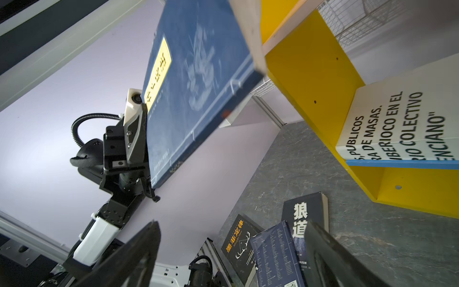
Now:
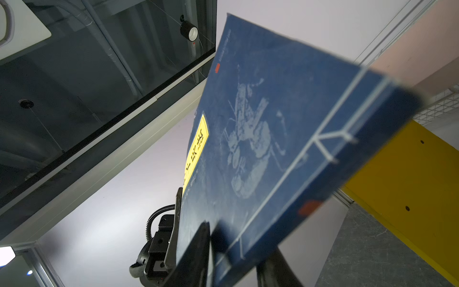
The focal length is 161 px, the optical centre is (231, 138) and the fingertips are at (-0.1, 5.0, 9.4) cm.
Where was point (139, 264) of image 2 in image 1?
[81, 158]
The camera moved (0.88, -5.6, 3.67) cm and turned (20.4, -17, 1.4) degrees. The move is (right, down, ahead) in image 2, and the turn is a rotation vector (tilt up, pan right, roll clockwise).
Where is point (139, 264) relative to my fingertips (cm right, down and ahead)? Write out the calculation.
In image 1: (81, 158)
Lens distortion: small, but non-square pixels can throw off triangulation
Depth by eye ≈ 25.0 cm
Right of the camera ≈ -14.4 cm
Down from the camera ≈ 18.4 cm
From the fingertips = (right, down, depth) - fingertips = (-14.4, 18.4, 25.0) - (-0.1, 5.0, 9.4) = (-14.3, 13.4, 15.6) cm
Between the fingers? no
